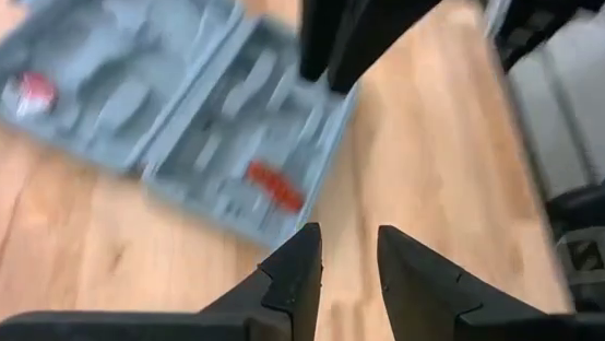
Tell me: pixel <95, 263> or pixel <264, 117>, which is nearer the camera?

pixel <95, 263>

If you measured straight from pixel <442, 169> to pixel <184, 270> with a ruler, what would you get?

about 0.264 metres

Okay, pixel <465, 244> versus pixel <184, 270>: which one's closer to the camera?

pixel <184, 270>

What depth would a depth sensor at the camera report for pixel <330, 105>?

about 0.344 metres

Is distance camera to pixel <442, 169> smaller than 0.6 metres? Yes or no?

yes

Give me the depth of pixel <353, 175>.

about 0.324 metres

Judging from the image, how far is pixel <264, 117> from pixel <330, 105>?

about 0.070 metres

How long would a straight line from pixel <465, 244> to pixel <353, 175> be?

about 0.130 metres

